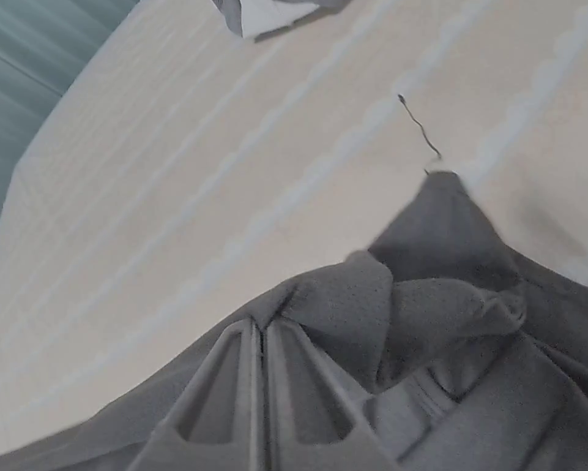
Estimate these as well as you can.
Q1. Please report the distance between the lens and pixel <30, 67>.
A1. 947 mm

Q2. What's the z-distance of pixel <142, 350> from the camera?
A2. 263 mm

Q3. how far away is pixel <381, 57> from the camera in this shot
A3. 218 mm

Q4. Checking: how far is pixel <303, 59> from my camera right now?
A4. 263 mm

